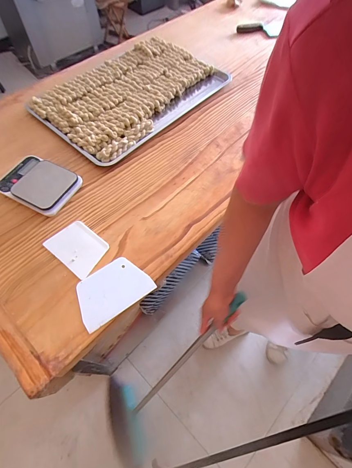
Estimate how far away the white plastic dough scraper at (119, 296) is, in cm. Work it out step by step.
Endpoints: (83, 323), (150, 277)
True size ≈ 17.2 cm
Size in the image = √((150 − 83)² + (323 − 277)²) = 81 px
Focal length ≈ 260 px
Depth = focal length × true size / size in the image = 260 × 17.2 / 81 = 55.2 cm
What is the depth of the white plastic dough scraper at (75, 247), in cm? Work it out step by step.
Endpoints: (47, 239), (87, 276)
True size ≈ 12.4 cm
Size in the image = √((87 − 47)² + (276 − 239)²) = 54 px
Depth = focal length × true size / size in the image = 260 × 12.4 / 54 = 59.7 cm
